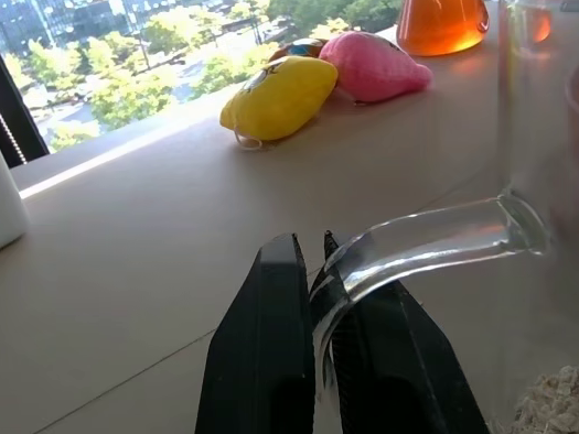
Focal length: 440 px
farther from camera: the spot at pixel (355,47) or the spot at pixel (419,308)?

the spot at pixel (355,47)

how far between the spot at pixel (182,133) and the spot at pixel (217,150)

91 millimeters

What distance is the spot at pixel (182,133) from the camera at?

441 millimeters

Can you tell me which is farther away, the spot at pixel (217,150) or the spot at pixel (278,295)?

the spot at pixel (217,150)

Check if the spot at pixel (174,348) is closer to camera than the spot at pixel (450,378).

no

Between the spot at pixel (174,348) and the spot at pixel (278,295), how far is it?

128 millimeters

